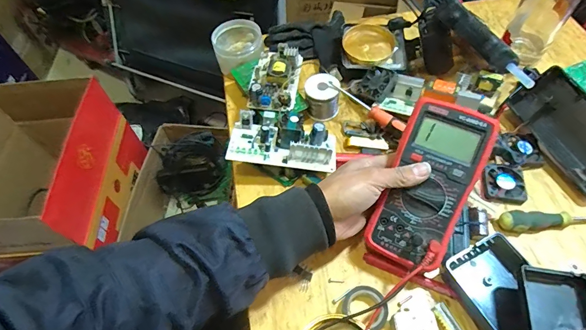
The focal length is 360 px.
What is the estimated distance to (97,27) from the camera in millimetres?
1183

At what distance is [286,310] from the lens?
0.41 metres

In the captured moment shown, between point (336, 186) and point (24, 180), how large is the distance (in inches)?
36.66

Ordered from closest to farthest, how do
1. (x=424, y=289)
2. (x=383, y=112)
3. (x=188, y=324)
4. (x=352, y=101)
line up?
(x=188, y=324)
(x=424, y=289)
(x=383, y=112)
(x=352, y=101)

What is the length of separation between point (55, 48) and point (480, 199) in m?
1.53

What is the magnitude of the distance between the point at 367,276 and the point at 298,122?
0.21 metres

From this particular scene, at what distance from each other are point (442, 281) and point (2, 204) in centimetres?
103.8

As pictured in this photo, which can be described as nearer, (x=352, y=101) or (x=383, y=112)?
(x=383, y=112)

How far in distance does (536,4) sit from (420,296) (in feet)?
1.53

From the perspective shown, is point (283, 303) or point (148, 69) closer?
point (283, 303)

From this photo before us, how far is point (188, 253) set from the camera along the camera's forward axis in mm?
315

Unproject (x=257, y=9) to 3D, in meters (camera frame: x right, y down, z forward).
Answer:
(-0.080, -0.355, 0.811)

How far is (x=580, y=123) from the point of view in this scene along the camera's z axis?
1.578 feet

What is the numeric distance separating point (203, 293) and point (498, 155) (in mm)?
424

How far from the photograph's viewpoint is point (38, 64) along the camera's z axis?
4.437 feet

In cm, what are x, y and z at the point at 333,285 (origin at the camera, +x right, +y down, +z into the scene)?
(4.8, 14.2, 42.7)

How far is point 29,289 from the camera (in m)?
0.26

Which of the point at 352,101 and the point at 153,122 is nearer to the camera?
the point at 352,101

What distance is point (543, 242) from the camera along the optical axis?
0.44 metres

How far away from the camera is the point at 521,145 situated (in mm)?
493

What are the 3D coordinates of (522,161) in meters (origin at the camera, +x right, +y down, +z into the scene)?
(0.310, -0.005, 0.480)

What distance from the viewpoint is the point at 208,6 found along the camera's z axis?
85.0 centimetres

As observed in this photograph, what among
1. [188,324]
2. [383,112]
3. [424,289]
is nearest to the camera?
[188,324]
